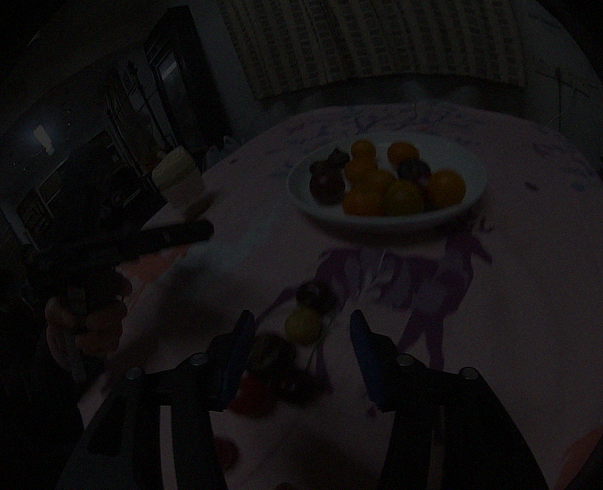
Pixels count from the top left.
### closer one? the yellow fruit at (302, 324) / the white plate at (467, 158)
yellow fruit

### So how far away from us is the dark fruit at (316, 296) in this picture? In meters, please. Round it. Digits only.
0.17

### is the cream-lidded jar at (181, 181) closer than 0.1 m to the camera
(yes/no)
No.

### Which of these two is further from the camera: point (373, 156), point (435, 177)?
point (373, 156)

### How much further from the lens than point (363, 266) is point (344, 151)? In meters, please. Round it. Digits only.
0.13

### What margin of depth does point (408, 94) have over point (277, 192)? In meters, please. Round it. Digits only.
0.43

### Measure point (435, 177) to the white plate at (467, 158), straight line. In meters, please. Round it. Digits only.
0.13

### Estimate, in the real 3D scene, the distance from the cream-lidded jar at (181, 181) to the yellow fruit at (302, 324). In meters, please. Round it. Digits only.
0.32

